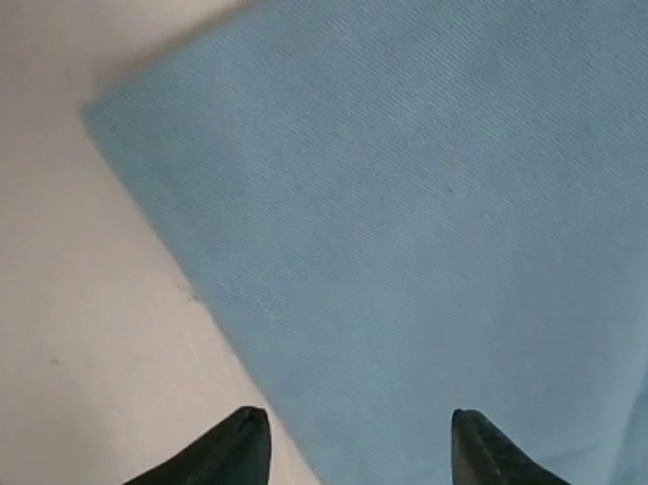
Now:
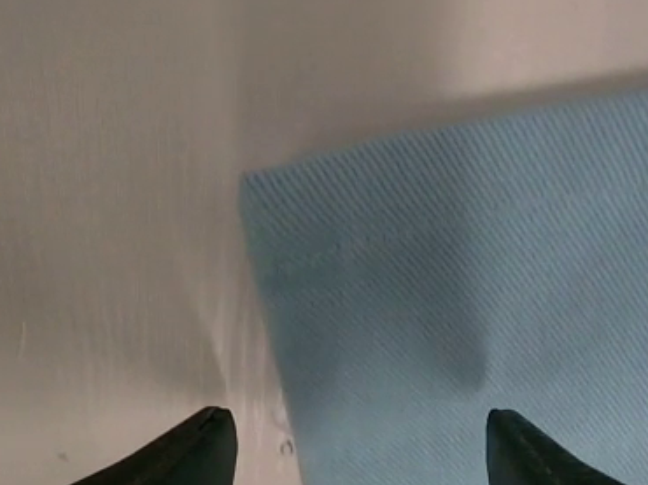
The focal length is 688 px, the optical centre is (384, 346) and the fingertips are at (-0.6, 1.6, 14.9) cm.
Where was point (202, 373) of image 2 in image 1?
[121, 266]
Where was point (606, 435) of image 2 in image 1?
[408, 222]
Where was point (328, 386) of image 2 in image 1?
[201, 244]
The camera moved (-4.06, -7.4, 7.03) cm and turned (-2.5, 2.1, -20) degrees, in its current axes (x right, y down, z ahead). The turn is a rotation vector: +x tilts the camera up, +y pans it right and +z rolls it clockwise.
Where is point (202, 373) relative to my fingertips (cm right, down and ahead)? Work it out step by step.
Match in image 1: (121, 266)
Lens distortion: small
Without the rotation = (121, 266) rotated by (2.5, -2.1, 20) degrees = (139, 143)
Parallax in y = 143 - 373 = -230 px
Pixels from centre = 143 - 346 = -203 px
Depth = (focal length × move down - pixels from centre × move ahead) / parallax = (688 × (-7.4) - (-203) × 7.03) / (-230) = (-5091.2 - (-1427.09)) / (-230) = -3664.11 / (-230) = 15.9 cm
Right of the camera = (x - centre x) × depth / focal length = (202 - 384) × 15.9 / 688 = -4.2 cm
Down from the camera = (y - centre y) × depth / focal length = (373 - 346) × 15.9 / 688 = 0.6 cm
From the fingertips = (right, down, depth) - fingertips = (-4.2, 0.6, 15.9) - (-0.6, 1.6, 14.9) = (-3.6, -1.0, 1.0) cm
Between the fingers? maybe
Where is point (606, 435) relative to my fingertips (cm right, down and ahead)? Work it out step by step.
Match in image 1: (408, 222)
Lens distortion: small
Without the rotation = (408, 222) rotated by (2.5, -2.1, 20) degrees = (430, 203)
Parallax in y = 203 - 435 = -232 px
Pixels from centre = 203 - 346 = -143 px
Depth = (focal length × move down - pixels from centre × move ahead) / parallax = (688 × (-7.4) - (-143) × 7.03) / (-232) = (-5091.2 - (-1005.29)) / (-232) = -4085.91 / (-232) = 17.6 cm
Right of the camera = (x - centre x) × depth / focal length = (606 - 384) × 17.6 / 688 = 5.7 cm
Down from the camera = (y - centre y) × depth / focal length = (435 - 346) × 17.6 / 688 = 2.3 cm
From the fingertips = (right, down, depth) - fingertips = (5.7, 2.3, 17.6) - (-0.6, 1.6, 14.9) = (6.3, 0.7, 2.7) cm
Between the fingers? no
